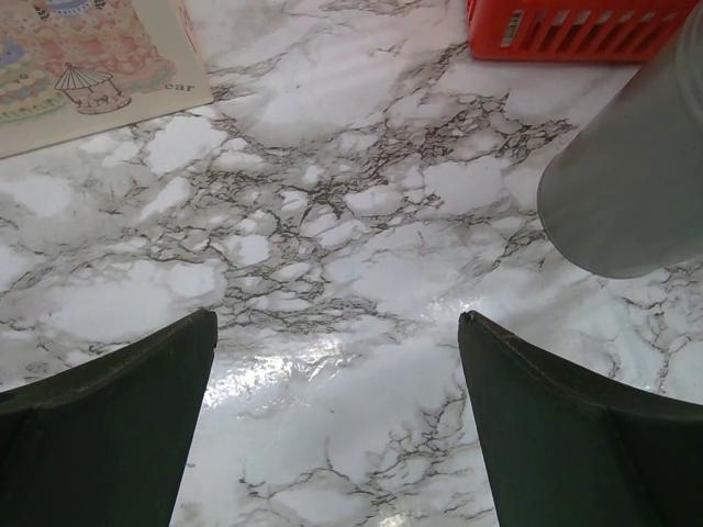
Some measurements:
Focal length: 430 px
the paper bag at (89,56) observed depth:
10 in
larger camera distance the surface at (163,67) or the surface at (673,236):
the surface at (163,67)
the surface at (535,426) depth value:
3 in
dist the surface at (17,322) to the paper bag at (89,56):
7 in
depth to the surface at (17,322):
11 in
